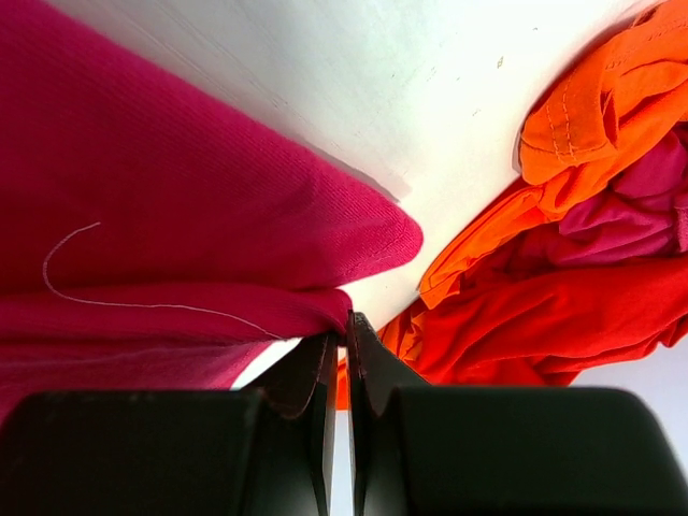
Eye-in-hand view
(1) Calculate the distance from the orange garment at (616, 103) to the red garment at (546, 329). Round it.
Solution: 17 cm
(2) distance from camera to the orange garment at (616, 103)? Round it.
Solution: 19 cm
